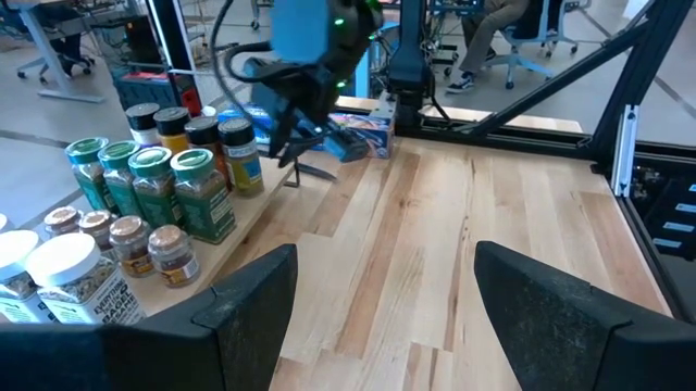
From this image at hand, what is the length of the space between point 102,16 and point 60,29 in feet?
1.284

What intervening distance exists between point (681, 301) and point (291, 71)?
50.9 cm

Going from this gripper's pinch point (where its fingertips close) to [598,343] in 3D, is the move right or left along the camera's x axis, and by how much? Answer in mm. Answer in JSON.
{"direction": "right", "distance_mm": 32}

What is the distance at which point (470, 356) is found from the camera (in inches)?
14.04

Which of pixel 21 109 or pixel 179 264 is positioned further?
pixel 21 109

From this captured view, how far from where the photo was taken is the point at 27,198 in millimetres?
2027

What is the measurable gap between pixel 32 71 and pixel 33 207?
118.64 inches

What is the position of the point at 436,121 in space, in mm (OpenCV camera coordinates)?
(187, -168, 762)

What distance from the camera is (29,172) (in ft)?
7.410

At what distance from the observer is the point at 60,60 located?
3.509 m

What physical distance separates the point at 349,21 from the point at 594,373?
312 mm

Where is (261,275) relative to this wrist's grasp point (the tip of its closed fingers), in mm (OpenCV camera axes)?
(-30, -1, -29)

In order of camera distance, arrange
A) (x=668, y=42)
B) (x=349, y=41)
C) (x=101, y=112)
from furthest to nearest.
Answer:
(x=101, y=112) → (x=668, y=42) → (x=349, y=41)

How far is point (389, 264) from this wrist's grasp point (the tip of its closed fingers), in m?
0.357

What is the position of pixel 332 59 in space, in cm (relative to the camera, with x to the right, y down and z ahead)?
(-1.6, -12.5, 31.5)

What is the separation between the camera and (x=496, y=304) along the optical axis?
9.3cm

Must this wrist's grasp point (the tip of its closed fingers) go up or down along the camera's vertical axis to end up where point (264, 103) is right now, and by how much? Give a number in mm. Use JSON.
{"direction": "up", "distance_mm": 118}

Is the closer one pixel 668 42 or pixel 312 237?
pixel 312 237

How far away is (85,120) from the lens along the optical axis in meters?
2.877

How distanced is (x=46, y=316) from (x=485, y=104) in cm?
335.0

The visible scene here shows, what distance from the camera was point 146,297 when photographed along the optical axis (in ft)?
1.185

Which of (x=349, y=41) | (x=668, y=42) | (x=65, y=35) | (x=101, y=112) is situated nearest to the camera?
(x=349, y=41)

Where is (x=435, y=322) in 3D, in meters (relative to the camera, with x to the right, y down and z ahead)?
(0.094, 0.137, 0.389)

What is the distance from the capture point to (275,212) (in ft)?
1.795

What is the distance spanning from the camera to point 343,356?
1.175ft

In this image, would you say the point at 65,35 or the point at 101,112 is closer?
the point at 101,112

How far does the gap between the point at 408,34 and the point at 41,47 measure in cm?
408.0
